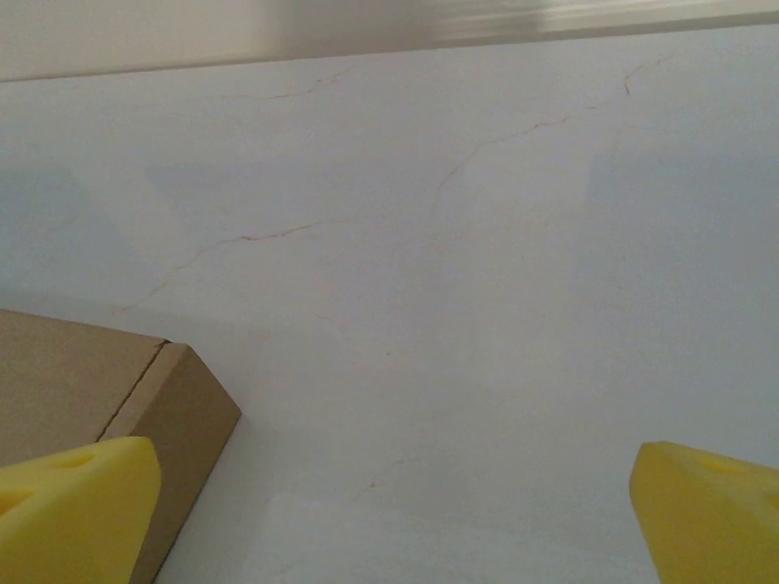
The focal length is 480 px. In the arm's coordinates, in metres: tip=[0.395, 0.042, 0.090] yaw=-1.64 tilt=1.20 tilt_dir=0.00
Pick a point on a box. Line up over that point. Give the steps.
Box: at (79, 383)
Where the gripper would land: (435, 558)
Offset right in the image ≈ -0.111 m
Offset up in the image ≈ 0.045 m
Image right, in the arm's axes = (cos(yaw), sin(yaw)) = (cos(-1.64), sin(-1.64)) = (-0.069, -0.998)
Image up, in the arm's axes = (-sin(yaw), cos(yaw)) = (0.998, -0.069)
Move = offset right * image right + offset up * image up = -0.111 * (-0.069, -0.998) + 0.045 * (0.998, -0.069) = (0.053, 0.108) m
Goal = tip + move = (0.395, 0.042) + (0.053, 0.108) = (0.448, 0.150) m
Distance to move = sqrt(0.053^2 + 0.108^2) = 0.120 m
Lined up to begin with (within 0.02 m)? 0.120 >= 0.02, so no
